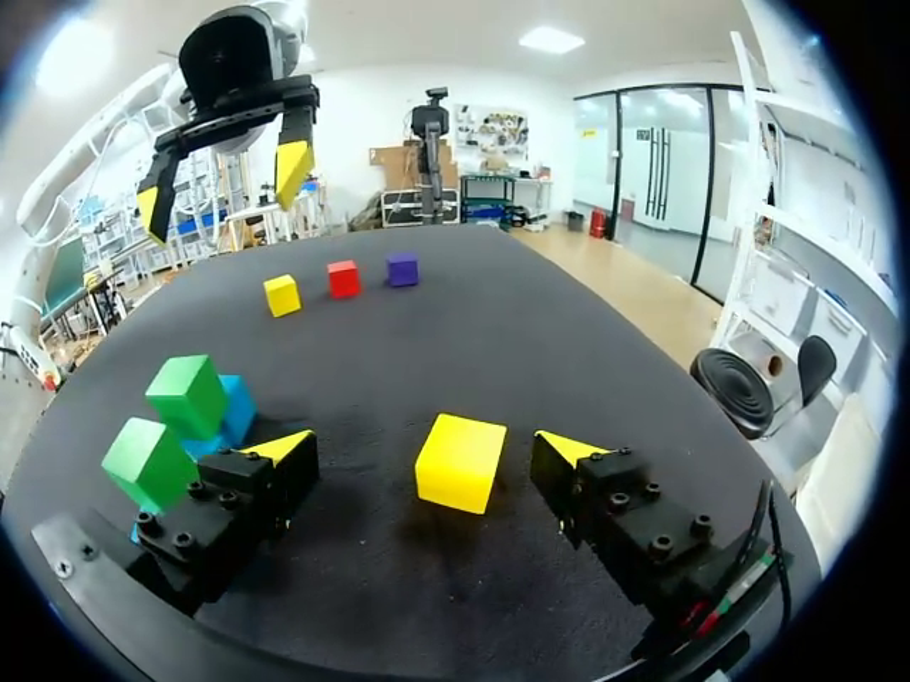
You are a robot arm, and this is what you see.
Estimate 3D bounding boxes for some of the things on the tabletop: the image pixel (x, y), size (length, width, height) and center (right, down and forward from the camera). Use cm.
1. yellow cube: [457, 463], [3.0, 2.9, 2.9], [0.3, 5.6, 12.2] cm

